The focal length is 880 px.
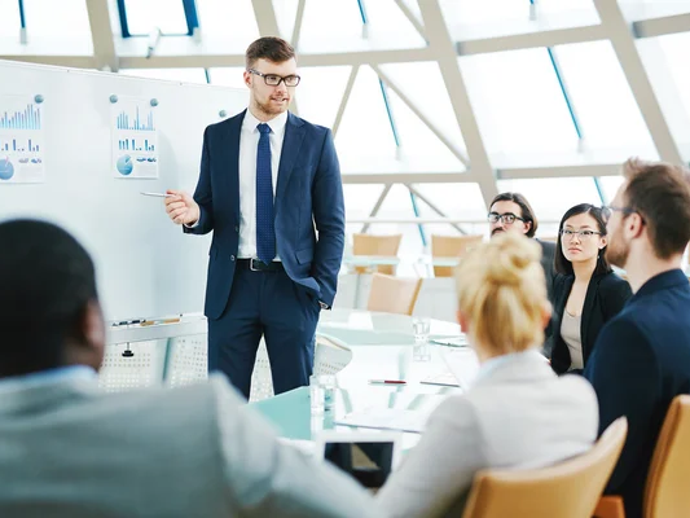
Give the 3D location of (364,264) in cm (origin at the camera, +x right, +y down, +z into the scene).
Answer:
(18, 5, 805)

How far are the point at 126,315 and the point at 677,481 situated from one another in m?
2.56

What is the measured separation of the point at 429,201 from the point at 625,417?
414 inches

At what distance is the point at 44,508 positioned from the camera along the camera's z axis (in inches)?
40.2

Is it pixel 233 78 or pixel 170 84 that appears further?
pixel 233 78

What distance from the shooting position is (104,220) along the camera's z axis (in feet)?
12.5

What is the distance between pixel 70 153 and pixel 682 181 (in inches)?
98.3

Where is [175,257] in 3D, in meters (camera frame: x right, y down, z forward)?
(-0.79, -0.01, 4.10)

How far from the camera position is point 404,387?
9.90ft

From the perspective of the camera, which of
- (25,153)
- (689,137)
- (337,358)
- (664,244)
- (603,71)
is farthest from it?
(603,71)

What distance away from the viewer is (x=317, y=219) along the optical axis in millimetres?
3509

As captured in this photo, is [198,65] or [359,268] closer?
[359,268]

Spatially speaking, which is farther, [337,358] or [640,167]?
[337,358]

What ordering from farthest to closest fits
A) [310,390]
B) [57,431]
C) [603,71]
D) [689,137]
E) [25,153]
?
1. [603,71]
2. [689,137]
3. [25,153]
4. [310,390]
5. [57,431]

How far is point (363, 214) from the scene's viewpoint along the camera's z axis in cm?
1384

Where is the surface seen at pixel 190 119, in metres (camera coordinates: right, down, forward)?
(-0.72, -0.65, 4.12)

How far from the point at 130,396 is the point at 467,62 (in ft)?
32.1

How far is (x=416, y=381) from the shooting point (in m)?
3.13

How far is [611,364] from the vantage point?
6.90 ft

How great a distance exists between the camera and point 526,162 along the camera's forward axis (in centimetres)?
1095

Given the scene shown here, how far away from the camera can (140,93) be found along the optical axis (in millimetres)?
3925

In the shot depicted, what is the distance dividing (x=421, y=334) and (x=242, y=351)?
808 millimetres

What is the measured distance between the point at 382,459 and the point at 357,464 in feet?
0.18
